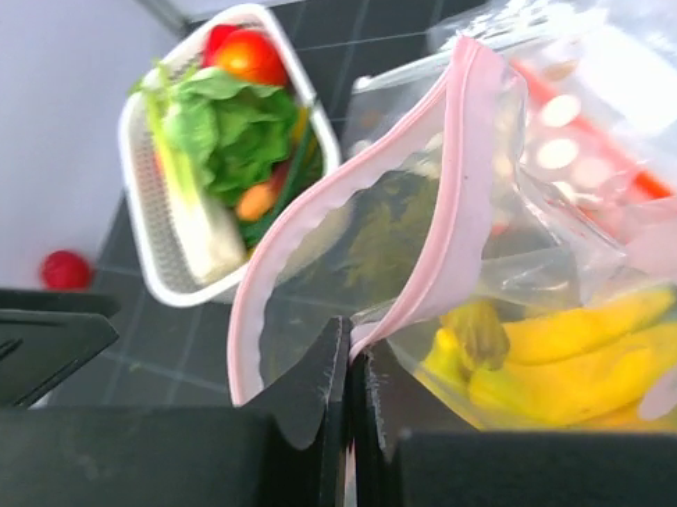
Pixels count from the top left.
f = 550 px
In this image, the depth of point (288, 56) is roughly 57.2 centimetres.
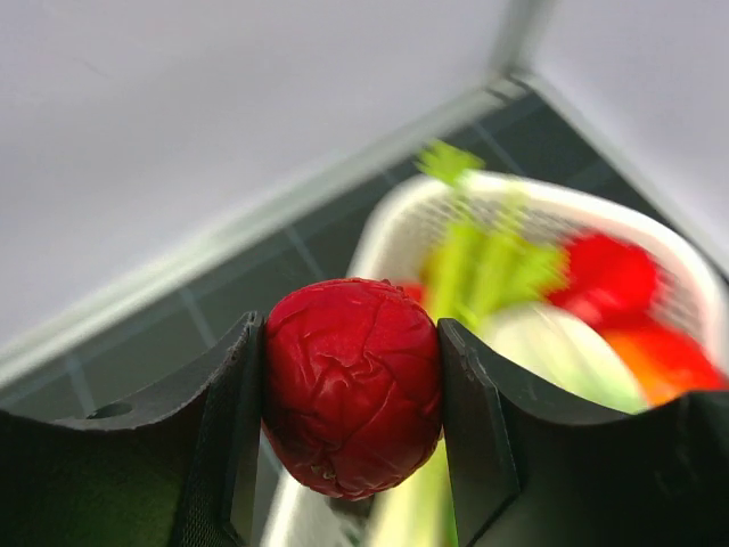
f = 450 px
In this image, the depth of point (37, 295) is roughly 39.0 centimetres.
